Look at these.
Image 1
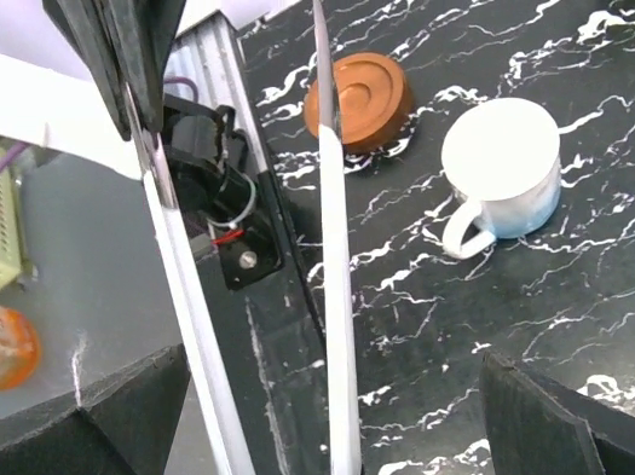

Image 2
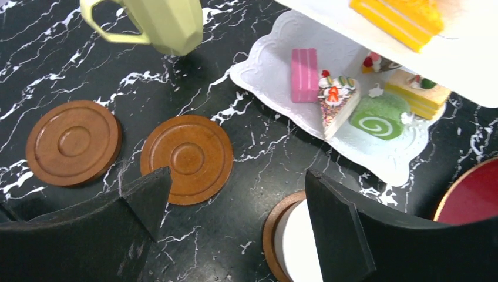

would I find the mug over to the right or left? left
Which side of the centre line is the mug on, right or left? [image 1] right
